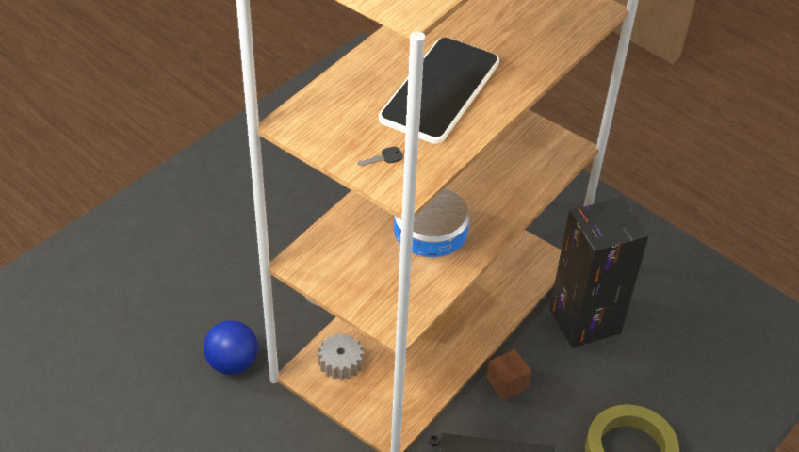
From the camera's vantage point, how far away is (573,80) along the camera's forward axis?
3275mm

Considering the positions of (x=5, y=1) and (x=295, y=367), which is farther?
(x=5, y=1)

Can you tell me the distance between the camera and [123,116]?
3.125m

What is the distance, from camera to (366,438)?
55.95 inches

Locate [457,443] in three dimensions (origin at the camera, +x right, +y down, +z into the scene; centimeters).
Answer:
(6.8, 25.5, 139.1)

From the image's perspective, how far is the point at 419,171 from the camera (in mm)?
1127

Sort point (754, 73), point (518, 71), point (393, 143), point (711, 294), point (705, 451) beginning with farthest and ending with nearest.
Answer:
1. point (754, 73)
2. point (711, 294)
3. point (705, 451)
4. point (518, 71)
5. point (393, 143)

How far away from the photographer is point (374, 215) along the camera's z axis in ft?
4.512

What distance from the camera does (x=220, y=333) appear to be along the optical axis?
1445mm

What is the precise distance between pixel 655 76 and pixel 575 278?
1.961 m

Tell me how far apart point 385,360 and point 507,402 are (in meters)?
0.161

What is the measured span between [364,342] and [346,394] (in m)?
0.082

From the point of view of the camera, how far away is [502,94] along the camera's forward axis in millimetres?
1204

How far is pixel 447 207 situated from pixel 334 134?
0.226 m

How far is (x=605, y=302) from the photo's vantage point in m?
1.476

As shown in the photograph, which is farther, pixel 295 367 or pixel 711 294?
pixel 711 294

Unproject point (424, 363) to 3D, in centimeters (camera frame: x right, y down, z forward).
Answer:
(3.1, 17.2, 149.7)
